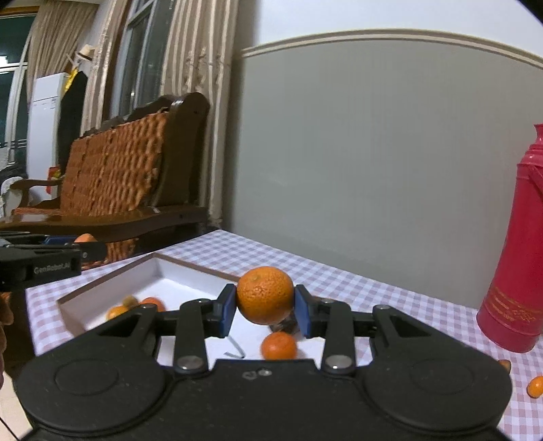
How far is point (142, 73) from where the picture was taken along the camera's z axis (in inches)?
47.80

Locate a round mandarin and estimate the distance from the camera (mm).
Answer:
(265, 293), 127 mm

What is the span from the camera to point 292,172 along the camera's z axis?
0.622m

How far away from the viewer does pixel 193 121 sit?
65.4cm

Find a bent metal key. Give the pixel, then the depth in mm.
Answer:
(237, 346), 285 mm

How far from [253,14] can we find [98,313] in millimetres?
925

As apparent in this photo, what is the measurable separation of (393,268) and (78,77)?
2.674m

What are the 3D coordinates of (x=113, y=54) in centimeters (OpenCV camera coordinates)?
(-123.0, -140.6, 138.5)

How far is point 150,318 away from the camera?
3.05 inches

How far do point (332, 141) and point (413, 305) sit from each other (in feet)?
1.282

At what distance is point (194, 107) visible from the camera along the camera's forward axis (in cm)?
63.9

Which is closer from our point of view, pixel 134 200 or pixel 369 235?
pixel 369 235

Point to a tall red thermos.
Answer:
(516, 265)

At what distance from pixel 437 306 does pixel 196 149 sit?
726 mm

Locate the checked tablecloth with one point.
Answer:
(356, 281)

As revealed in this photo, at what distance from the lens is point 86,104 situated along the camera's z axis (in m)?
1.474

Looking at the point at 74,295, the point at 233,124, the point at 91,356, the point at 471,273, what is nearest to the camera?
the point at 91,356

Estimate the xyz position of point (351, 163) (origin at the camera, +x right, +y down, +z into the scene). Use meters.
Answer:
(0.189, -0.144, 0.525)

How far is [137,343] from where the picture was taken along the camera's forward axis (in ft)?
0.201

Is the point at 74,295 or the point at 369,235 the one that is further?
the point at 369,235

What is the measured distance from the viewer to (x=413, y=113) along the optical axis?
415 mm
